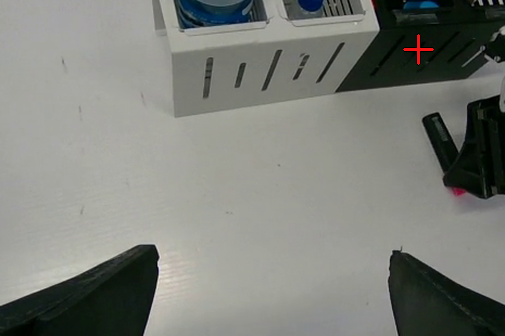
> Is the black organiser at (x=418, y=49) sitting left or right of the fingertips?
right
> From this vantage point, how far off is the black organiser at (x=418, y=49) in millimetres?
approximately 443mm
